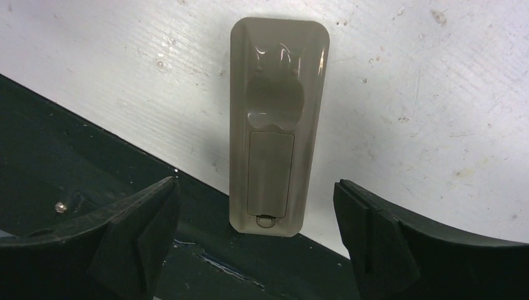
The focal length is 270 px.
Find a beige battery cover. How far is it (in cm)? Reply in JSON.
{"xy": [280, 47], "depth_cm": 13.2}
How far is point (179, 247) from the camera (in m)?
0.214
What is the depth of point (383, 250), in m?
0.093
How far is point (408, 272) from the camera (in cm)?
7.8
